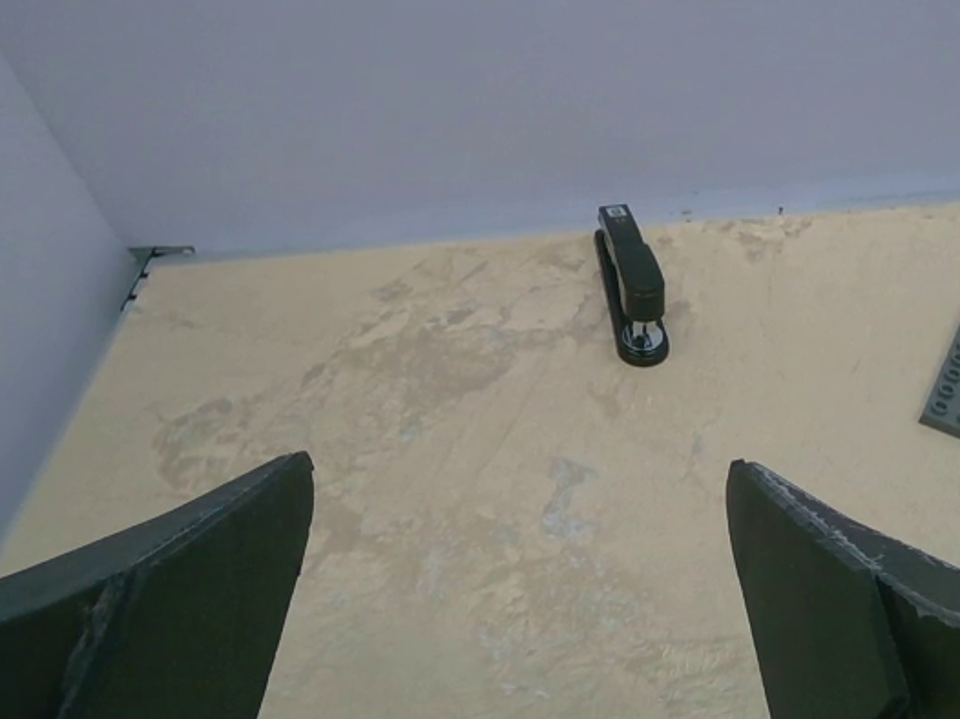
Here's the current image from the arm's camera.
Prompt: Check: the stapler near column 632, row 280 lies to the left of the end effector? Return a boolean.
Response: False

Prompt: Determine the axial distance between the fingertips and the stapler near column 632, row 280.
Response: About 27.4 centimeters

